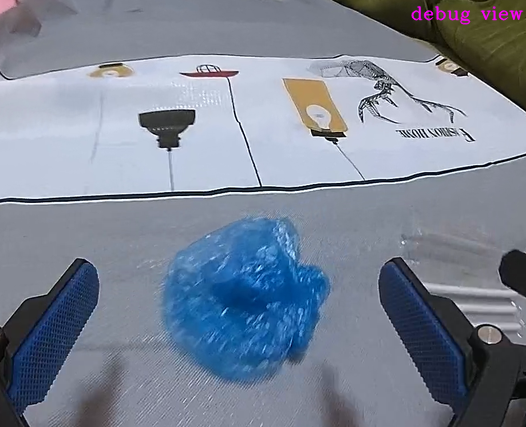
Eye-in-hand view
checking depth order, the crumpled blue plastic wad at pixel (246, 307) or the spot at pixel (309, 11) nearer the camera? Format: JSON {"value": "crumpled blue plastic wad at pixel (246, 307)"}
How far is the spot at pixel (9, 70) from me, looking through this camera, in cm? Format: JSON {"value_cm": 38.1}
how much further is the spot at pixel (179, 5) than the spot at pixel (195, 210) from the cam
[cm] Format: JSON {"value_cm": 45.6}
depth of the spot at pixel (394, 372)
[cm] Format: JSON {"value_cm": 16.7}
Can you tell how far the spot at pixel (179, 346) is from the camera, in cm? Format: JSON {"value_cm": 16.7}
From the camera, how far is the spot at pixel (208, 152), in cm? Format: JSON {"value_cm": 28.9}
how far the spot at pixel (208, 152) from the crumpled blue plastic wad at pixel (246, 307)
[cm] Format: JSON {"value_cm": 16.1}
